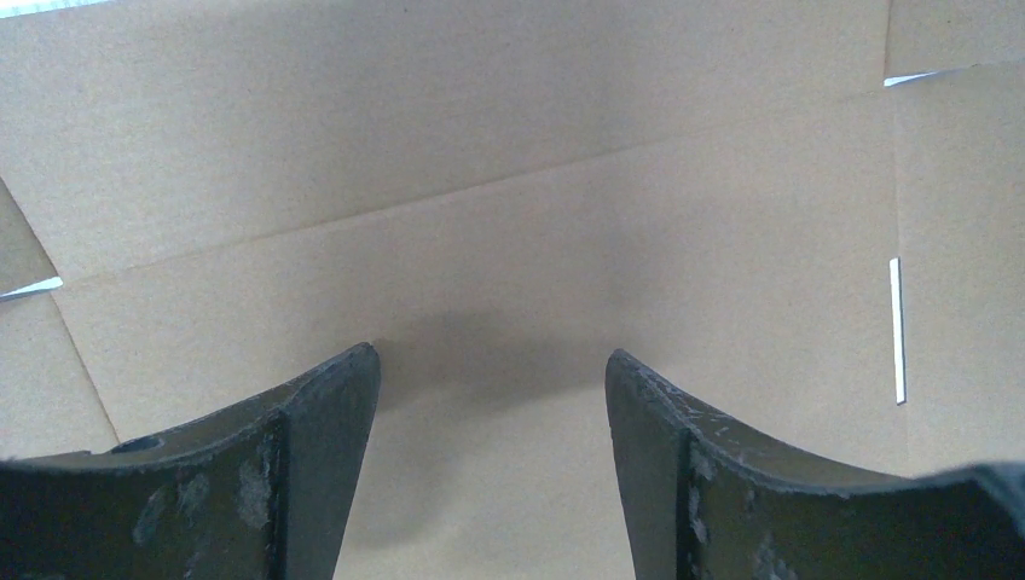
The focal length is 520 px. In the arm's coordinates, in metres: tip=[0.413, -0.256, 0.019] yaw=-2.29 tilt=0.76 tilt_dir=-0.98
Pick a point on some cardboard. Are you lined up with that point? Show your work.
Cardboard: pixel (959, 117)
Spot straight below the gripper: (486, 350)
Offset right in the image ≈ 0.160 m
Offset up in the image ≈ 0.074 m
Image right, in the arm's axes = (cos(yaw), sin(yaw)) = (cos(-2.29), sin(-2.29)) = (-0.659, -0.752)
Image up, in the arm's axes = (-sin(yaw), cos(yaw)) = (0.752, -0.659)
Move = offset right · image right + offset up · image up = 0.160 · (-0.659, -0.752) + 0.074 · (0.752, -0.659) = (-0.050, -0.169) m
New position = tip + move = (0.413, -0.256) + (-0.050, -0.169) = (0.363, -0.425) m
Distance to move = √((-0.050)² + (-0.169)²) = 0.176 m
Lined up (within 0.02 m)? 0.176 ≥ 0.02, so no
